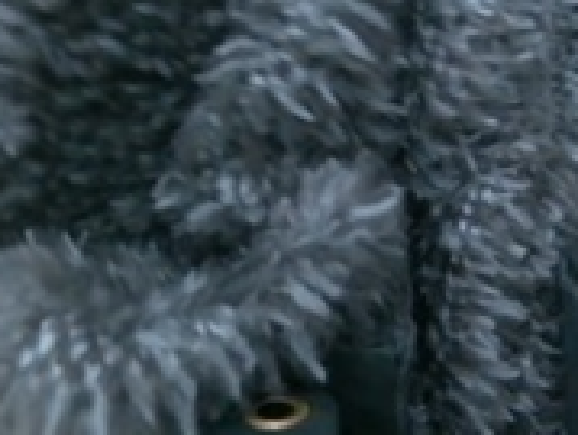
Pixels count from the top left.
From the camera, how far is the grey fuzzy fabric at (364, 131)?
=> Maybe 9.1 centimeters.
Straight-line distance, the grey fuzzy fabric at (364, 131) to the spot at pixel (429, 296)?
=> approx 2.1 centimeters
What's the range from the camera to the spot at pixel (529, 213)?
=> Its depth is about 9.0 centimeters.
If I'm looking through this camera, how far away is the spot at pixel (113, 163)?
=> Roughly 9.2 centimeters from the viewpoint.
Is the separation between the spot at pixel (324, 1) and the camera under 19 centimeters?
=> Yes.
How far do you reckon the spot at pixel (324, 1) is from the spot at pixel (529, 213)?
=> Around 3.4 centimeters, point to point.
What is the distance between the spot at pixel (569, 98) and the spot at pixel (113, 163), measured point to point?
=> Roughly 5.6 centimeters.
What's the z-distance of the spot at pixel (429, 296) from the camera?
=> 9.1 centimeters, roughly.
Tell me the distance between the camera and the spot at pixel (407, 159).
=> Close to 9.3 centimeters.
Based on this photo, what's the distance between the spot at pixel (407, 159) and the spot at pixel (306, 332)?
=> Looks like 2.7 centimeters.
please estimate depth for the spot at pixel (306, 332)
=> It's about 7.8 centimeters away.
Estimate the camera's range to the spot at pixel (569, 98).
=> 9.6 centimeters or so.
